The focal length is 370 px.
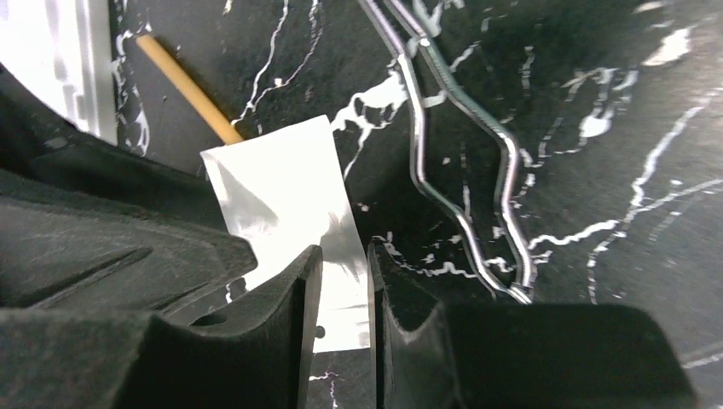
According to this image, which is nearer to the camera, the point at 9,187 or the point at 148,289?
the point at 9,187

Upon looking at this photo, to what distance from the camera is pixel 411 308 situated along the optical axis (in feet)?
0.262

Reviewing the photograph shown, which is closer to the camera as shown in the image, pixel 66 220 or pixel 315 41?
pixel 66 220

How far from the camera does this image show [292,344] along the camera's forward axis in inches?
3.61

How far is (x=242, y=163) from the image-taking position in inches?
6.61

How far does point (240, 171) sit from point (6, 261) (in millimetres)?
85

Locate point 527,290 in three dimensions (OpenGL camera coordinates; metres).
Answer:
(0.056, -0.028, -0.124)

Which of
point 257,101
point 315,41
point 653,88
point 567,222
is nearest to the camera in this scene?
point 653,88

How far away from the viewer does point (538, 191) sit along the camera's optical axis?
0.112m

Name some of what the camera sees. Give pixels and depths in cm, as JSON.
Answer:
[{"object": "metal forceps", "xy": [509, 171], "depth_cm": 11.3}]

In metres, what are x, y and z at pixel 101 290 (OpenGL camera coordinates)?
(-0.086, -0.027, -0.120)

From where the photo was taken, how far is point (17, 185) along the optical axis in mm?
103

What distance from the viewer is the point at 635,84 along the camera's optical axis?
0.302ft

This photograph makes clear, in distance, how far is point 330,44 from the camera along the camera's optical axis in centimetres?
13.1

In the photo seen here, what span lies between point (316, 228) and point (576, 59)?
0.356ft

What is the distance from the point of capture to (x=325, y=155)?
0.147 m

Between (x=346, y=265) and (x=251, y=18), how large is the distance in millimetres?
106
